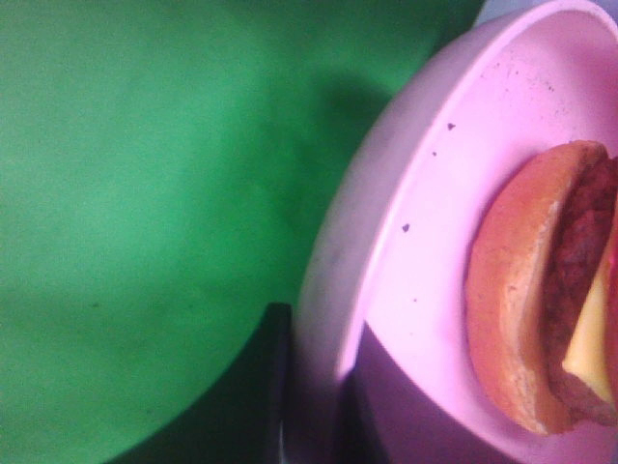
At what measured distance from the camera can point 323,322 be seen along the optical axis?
90 mm

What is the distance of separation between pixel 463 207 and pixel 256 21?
0.369 ft

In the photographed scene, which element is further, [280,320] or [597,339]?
[597,339]

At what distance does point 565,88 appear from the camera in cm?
16.6

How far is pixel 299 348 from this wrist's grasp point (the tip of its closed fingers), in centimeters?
2.6

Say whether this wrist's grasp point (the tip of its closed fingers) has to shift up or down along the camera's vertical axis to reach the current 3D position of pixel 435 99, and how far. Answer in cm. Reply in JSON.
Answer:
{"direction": "up", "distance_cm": 6.3}

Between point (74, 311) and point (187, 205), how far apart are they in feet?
0.18

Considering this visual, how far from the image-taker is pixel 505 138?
0.535ft

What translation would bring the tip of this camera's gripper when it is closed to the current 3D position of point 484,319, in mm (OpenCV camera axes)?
(51, -5, 40)

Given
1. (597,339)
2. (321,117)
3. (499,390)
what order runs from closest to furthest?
(597,339)
(499,390)
(321,117)

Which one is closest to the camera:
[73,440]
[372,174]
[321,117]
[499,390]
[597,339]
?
[372,174]

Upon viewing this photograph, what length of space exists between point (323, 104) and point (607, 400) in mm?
161

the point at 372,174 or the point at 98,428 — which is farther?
the point at 98,428

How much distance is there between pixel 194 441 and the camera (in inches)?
2.55

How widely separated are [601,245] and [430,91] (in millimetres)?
75

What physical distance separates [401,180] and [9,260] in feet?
0.44

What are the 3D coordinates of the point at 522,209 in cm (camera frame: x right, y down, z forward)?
(6.9, -0.2, 15.8)

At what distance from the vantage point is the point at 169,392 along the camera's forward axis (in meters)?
0.21

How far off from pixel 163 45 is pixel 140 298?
96mm

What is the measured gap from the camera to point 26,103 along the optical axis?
5.97 inches

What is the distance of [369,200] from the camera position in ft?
0.31

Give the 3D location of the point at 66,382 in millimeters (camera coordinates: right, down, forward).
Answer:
(-89, 62, 180)

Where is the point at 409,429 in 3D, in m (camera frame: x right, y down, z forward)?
(0.014, 0.030, 0.068)

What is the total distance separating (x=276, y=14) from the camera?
0.670 feet

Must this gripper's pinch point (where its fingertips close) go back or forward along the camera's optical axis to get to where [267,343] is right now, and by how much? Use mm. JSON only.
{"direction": "back", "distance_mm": 20}

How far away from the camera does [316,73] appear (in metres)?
0.22

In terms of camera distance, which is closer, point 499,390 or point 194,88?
point 499,390
